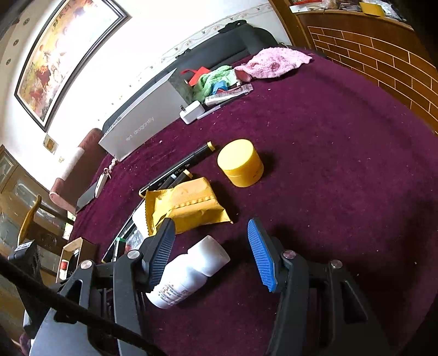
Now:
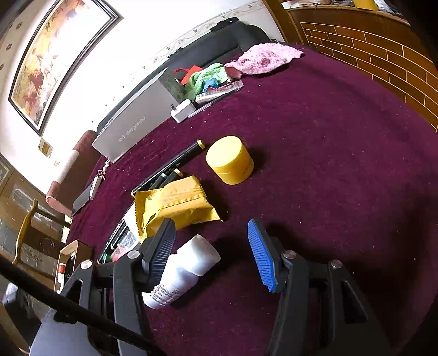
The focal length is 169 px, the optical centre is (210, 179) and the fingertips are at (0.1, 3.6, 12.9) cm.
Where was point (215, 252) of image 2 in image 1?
[225, 253]
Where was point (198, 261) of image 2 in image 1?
[208, 262]
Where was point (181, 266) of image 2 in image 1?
[191, 267]
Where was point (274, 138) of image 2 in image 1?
[284, 143]
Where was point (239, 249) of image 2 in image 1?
[246, 249]
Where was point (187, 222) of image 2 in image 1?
[197, 223]
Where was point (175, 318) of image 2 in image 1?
[181, 317]
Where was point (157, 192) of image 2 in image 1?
[167, 192]
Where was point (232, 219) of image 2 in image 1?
[242, 221]
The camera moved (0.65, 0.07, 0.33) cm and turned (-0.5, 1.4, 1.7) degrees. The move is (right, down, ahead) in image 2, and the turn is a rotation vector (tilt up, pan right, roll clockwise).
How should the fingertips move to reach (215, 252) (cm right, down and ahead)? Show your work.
Same point in image 1: (225, 253)
Lens distortion: small
Without the rotation = (225, 253) rotated by (0.5, -1.4, -1.7) degrees = (223, 251)
Shift in x = 223 - 215 = 8 px, too small to triangulate
Depth by eye ≈ 11.9 cm
Right of the camera ≈ 0.4 cm
Down from the camera ≈ 5.4 cm
Offset = (right, down, depth) - fingertips = (0.4, 5.4, 11.9) - (0.1, 3.6, 12.9) = (0.3, 1.8, -1.0) cm
Would closing now pinch that exact spot? maybe
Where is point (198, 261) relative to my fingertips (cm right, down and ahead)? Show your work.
Same point in image 1: (208, 262)
Lens distortion: small
Without the rotation = (208, 262) rotated by (0.5, -1.4, -1.7) degrees = (206, 260)
Shift in x = 206 - 198 = 8 px, too small to triangulate
Depth by eye ≈ 11.0 cm
Right of the camera ≈ -0.8 cm
Down from the camera ≈ 5.8 cm
Offset = (right, down, depth) - fingertips = (-0.8, 5.8, 11.0) - (0.1, 3.6, 12.9) = (-0.9, 2.2, -1.9) cm
Would closing now pinch that exact spot? maybe
